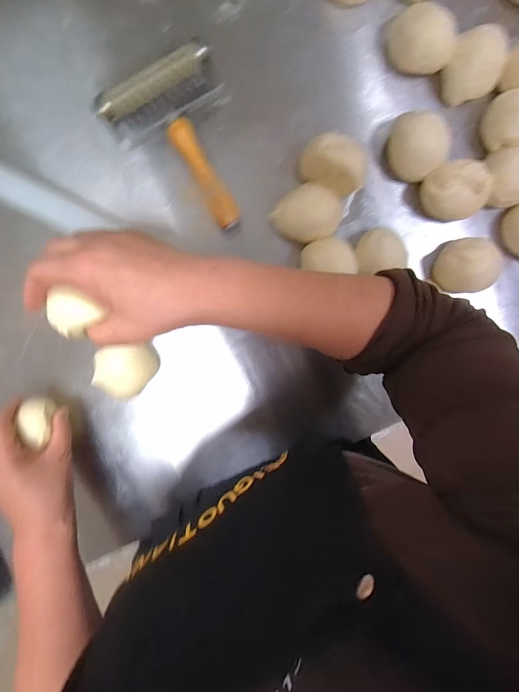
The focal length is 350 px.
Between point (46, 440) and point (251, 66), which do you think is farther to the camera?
point (251, 66)

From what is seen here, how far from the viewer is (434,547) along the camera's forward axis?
18.4 centimetres

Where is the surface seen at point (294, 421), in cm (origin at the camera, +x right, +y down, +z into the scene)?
(4.7, 10.2, 46.6)

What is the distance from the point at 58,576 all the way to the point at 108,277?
11.42 inches

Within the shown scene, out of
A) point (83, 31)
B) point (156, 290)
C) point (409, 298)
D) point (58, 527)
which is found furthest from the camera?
point (83, 31)

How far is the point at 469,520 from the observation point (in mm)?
178

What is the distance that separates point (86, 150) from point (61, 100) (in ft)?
0.184

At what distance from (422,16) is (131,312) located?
0.433 metres

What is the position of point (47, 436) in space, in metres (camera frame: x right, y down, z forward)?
(-0.219, 0.093, 0.357)

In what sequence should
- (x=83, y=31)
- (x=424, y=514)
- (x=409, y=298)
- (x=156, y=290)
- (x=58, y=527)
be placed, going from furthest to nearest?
(x=83, y=31) → (x=58, y=527) → (x=409, y=298) → (x=156, y=290) → (x=424, y=514)

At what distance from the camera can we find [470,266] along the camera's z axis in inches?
15.15

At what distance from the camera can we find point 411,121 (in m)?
0.375

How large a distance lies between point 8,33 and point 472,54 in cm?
48.9

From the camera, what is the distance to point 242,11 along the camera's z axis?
15.03 inches

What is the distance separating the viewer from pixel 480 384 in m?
0.230

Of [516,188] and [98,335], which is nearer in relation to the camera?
[98,335]

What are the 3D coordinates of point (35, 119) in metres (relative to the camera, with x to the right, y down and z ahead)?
(-0.242, -0.245, 0.373)

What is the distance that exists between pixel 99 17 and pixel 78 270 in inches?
13.39

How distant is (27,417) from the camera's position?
35.3cm

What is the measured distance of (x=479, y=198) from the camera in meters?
0.385

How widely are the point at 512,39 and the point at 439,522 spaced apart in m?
0.504

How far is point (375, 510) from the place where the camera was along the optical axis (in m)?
0.215
